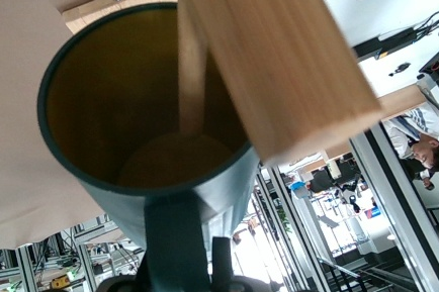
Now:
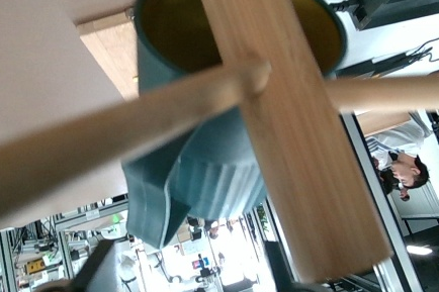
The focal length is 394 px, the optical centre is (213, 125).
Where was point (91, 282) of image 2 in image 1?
on the gripper
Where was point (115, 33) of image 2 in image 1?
hidden
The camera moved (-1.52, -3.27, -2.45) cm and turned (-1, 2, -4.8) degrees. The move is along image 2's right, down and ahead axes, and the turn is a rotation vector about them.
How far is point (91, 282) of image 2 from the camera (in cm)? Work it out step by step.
Match in image 1: it moves with the camera, so can't triangulate
Estimated depth ≈ 12.5 cm
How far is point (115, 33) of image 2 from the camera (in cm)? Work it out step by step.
Match in image 1: hidden, so can't triangulate
Estimated depth ≈ 47.3 cm
